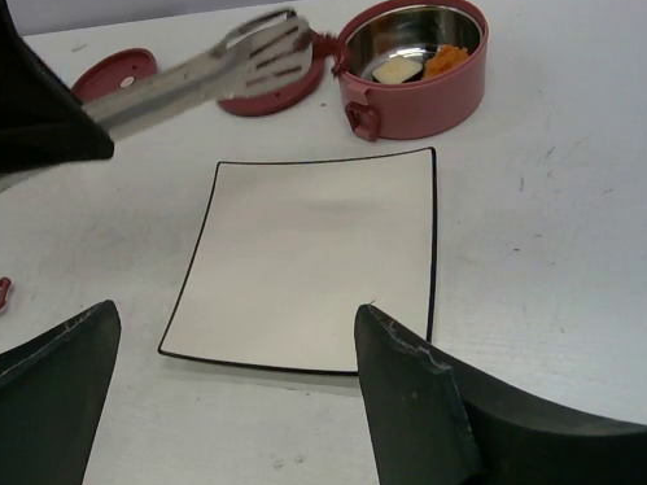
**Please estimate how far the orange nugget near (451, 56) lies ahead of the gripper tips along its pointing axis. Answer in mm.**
380 mm

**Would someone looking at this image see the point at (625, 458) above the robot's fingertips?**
no

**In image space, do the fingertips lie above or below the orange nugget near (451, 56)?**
below

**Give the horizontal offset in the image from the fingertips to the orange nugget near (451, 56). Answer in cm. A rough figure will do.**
19 cm right

